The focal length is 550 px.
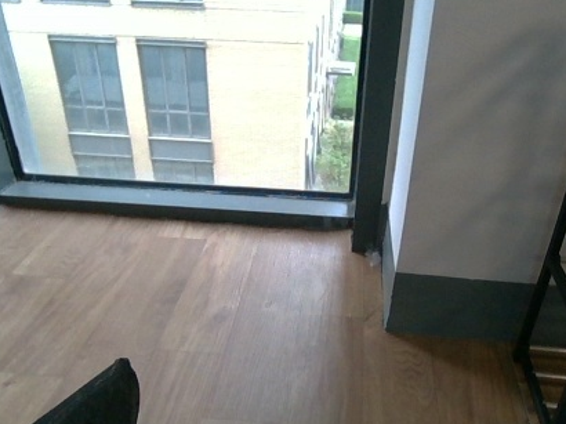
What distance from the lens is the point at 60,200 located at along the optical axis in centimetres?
125.1

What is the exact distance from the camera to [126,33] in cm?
120.0

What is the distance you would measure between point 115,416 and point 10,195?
131.5 cm

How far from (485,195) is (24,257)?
0.827 meters

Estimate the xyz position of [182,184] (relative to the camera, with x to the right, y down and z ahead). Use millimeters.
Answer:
(-233, -63, 1318)

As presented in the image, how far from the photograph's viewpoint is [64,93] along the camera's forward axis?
128.7cm

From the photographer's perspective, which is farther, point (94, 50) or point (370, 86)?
point (94, 50)

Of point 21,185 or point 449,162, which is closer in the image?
point 449,162

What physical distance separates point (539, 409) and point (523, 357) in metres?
0.097

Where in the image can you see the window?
(144, 49)

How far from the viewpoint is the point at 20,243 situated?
109.4 cm

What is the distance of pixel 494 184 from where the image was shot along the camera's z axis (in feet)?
2.287

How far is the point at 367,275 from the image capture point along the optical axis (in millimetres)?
982

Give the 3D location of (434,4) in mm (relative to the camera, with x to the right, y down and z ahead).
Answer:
(164, -223, 610)

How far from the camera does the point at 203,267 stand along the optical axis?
101.2cm

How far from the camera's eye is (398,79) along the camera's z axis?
88.8cm

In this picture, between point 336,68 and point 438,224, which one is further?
point 336,68

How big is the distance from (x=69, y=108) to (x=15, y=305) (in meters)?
0.552
